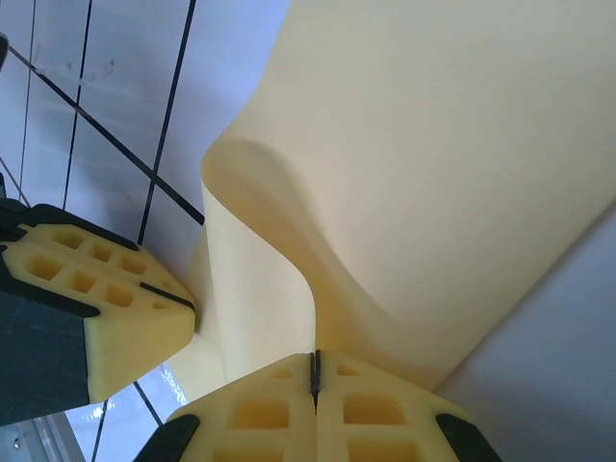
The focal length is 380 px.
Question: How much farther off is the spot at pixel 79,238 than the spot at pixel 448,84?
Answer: 6.3cm

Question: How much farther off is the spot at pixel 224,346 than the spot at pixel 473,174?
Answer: 4.7cm

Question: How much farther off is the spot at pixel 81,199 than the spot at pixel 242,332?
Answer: 10.3cm

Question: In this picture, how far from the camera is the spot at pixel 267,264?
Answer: 11.2cm

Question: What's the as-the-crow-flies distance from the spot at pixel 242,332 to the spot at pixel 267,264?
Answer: 2.5cm

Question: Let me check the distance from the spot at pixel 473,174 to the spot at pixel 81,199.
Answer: 22.1cm

